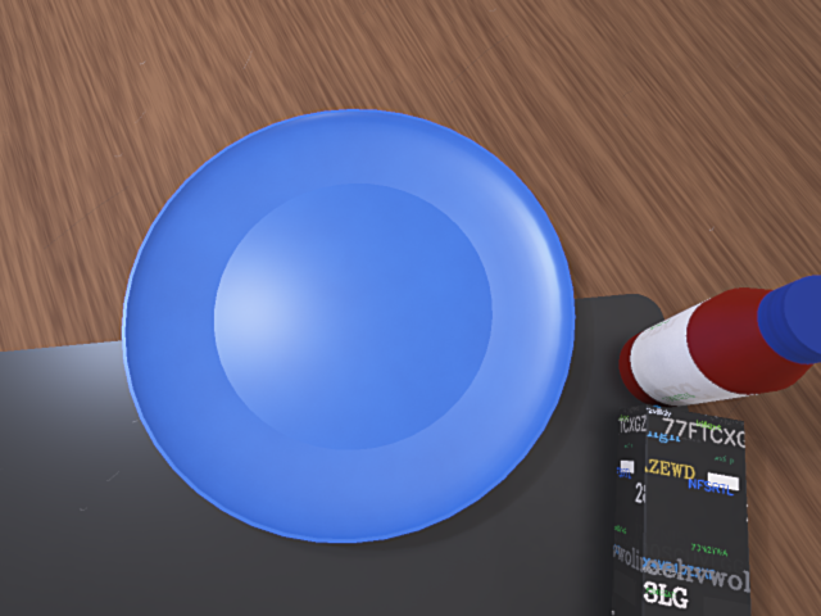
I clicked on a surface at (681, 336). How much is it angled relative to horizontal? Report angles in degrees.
90°

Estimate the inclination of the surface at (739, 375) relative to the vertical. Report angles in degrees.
22°

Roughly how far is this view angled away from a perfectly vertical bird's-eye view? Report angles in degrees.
17°

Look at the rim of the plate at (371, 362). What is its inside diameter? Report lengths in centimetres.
24.9 centimeters

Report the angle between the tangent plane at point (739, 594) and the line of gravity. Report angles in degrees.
90°

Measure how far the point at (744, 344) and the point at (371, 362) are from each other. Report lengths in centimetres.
17.7 centimeters

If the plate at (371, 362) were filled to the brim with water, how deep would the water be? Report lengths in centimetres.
1.8 centimeters

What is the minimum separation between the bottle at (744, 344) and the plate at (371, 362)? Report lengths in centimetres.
3.4 centimeters

